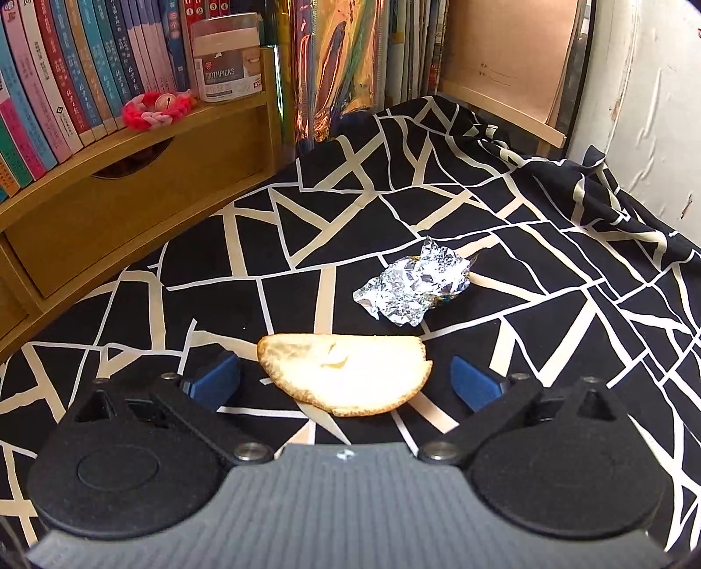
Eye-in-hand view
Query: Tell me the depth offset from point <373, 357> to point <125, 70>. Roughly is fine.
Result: 23 mm
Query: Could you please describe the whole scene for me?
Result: A gripper with blue pads on its fingers reaches over a black cloth with cream and white lines, where a pale half-round piece and some silver foil lie. On the left, a wooden shelf with a drawer holds a row of colourful books, a pink ring-shaped item and a jar of toothpicks. More books and a wooden board stand at the back, next to a white painted surface.
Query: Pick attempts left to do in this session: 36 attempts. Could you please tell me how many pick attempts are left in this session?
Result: 36 attempts
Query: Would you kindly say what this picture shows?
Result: It shows a gripper in front of a pale, half-round piece with a tan edge and some silver foil on a patterned cloth, with books behind.
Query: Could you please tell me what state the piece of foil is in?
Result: Crumpled up
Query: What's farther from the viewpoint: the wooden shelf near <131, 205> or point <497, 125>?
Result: point <497, 125>
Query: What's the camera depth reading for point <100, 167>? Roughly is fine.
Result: 157 mm
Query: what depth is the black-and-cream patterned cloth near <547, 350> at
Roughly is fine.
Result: 150 mm
